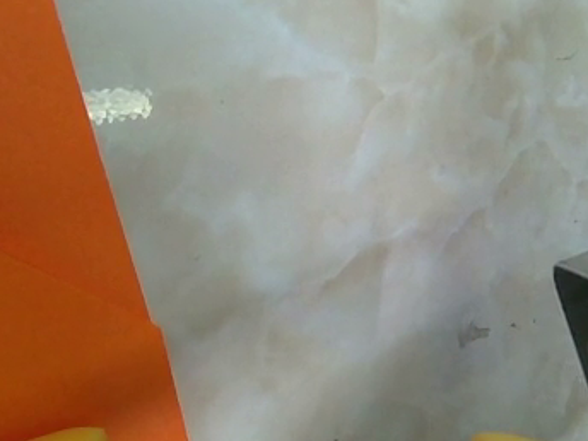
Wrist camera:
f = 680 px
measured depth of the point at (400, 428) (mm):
149
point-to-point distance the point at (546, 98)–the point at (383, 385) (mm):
89
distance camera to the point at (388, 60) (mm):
130
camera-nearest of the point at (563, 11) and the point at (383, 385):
point at (383, 385)
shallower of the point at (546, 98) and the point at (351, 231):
point at (351, 231)
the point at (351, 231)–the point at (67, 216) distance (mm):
59
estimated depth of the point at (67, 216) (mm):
85
